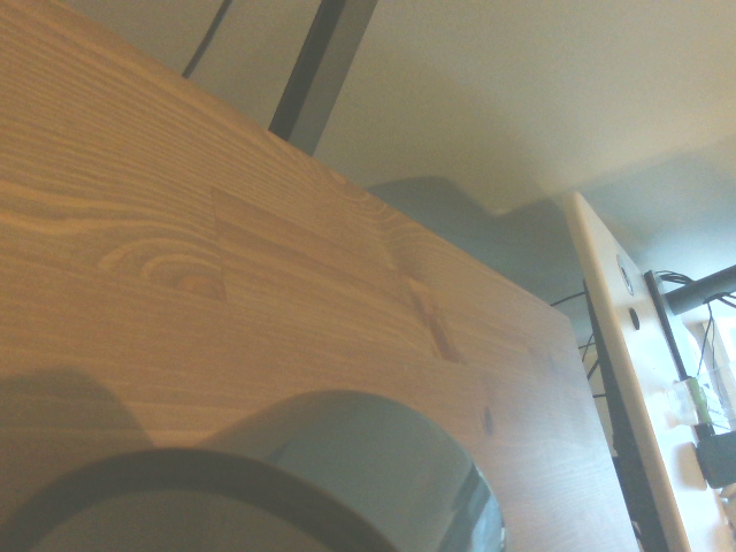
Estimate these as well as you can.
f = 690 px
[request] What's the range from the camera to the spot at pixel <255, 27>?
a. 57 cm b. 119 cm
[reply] a
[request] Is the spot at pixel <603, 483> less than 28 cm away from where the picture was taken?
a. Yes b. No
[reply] b
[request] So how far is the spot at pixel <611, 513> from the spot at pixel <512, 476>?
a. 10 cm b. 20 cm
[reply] b
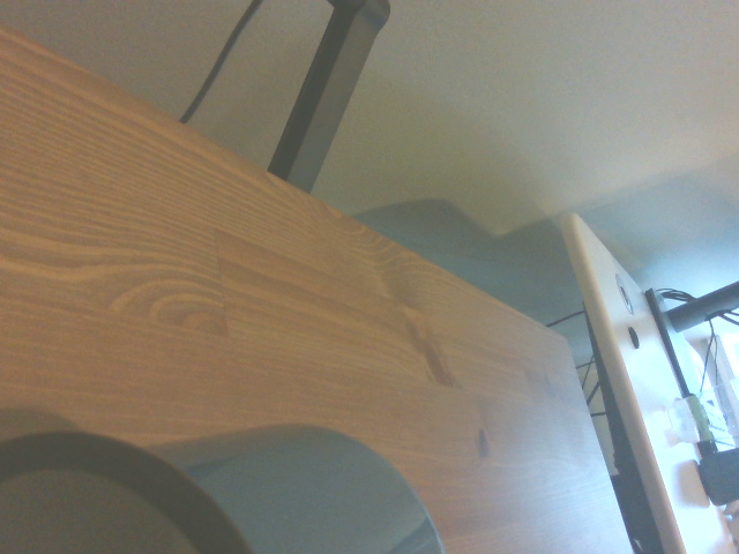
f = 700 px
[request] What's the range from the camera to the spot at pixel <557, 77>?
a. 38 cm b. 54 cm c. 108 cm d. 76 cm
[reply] d
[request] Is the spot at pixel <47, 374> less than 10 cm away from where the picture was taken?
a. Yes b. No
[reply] b
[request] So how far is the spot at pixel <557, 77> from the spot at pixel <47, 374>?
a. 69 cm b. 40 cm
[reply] a
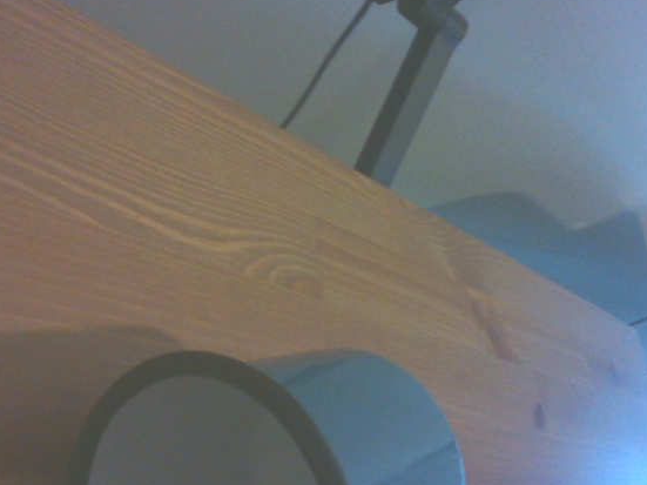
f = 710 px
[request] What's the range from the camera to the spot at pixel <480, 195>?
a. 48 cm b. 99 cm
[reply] b
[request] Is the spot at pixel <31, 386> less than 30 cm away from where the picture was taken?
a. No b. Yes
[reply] b
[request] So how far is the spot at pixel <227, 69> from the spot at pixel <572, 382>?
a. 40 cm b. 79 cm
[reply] a
